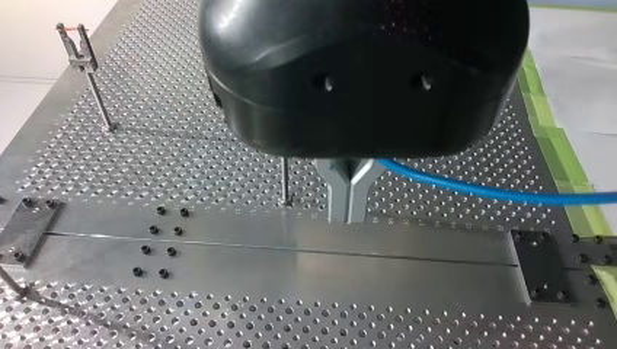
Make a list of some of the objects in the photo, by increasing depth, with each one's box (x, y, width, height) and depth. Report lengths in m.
- thin metal rod: [0, 266, 25, 29]; 0.463 m
- black metal clamp block: [511, 231, 65, 73]; 0.531 m
- thin metal rod: [281, 157, 10, 48]; 0.545 m
- thin metal rod: [86, 73, 28, 58]; 0.661 m

